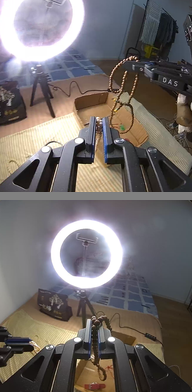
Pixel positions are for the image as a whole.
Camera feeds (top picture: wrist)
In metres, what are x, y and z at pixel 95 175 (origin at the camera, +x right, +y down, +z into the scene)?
(-0.003, 0.224, 0.238)

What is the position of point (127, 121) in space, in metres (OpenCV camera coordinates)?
(0.118, 0.097, 0.386)

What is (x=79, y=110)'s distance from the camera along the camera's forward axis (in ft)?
1.375

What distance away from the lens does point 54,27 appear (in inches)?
9.82

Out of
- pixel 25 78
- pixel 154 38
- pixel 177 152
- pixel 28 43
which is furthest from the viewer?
pixel 154 38

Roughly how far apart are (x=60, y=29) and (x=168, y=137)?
0.601m

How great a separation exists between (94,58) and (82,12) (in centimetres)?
167.9

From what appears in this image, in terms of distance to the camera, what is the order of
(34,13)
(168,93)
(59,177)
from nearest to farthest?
1. (59,177)
2. (34,13)
3. (168,93)

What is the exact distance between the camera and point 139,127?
0.338 meters

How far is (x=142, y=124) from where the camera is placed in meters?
0.418

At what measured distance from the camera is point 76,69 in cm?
75.0

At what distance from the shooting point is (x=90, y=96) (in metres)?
0.421

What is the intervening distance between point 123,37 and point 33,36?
206.2cm

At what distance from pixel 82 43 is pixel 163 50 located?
6.100 ft

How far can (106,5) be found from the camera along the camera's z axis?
49.82 inches

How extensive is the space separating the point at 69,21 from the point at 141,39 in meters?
1.775

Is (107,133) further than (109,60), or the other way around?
(109,60)

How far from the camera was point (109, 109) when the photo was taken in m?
0.451

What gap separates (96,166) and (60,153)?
0.852ft

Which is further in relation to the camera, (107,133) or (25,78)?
(25,78)

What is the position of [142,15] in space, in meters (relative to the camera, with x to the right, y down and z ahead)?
(1.007, -1.750, 1.657)

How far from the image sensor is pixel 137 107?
49.7 centimetres

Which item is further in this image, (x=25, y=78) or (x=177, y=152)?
(x=25, y=78)
